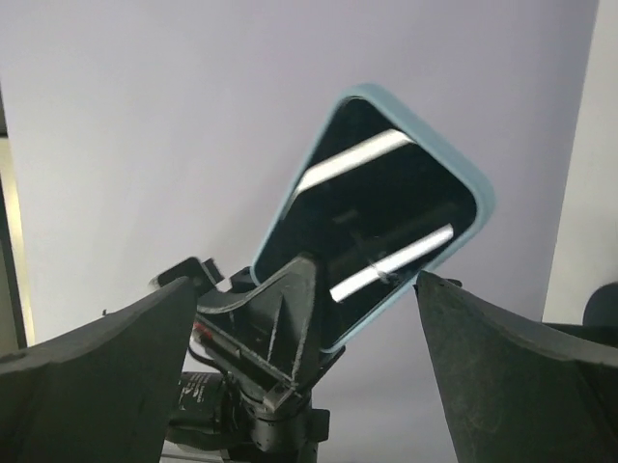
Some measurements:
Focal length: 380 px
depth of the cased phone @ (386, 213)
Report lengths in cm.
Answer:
15.8
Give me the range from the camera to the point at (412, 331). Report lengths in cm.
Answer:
64.5
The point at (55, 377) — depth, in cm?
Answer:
6.6
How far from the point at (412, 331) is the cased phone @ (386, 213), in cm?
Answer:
53.6
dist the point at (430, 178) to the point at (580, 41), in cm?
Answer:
54.2
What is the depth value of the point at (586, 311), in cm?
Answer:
42.7
